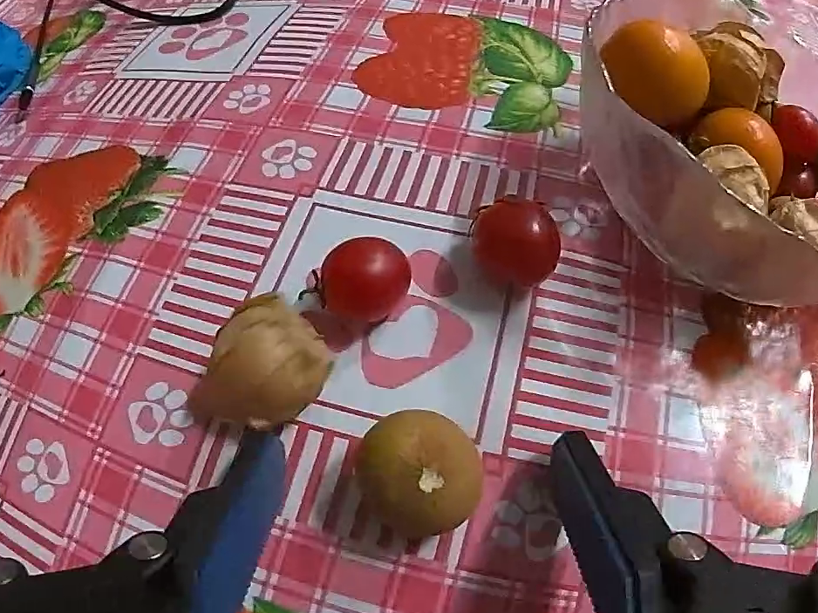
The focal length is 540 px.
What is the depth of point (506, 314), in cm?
14.2
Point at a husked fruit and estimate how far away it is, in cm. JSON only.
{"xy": [263, 373], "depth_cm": 11.1}
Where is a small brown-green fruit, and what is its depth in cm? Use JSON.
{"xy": [420, 473], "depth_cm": 9.8}
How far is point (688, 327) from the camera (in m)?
0.139
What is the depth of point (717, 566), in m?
0.066
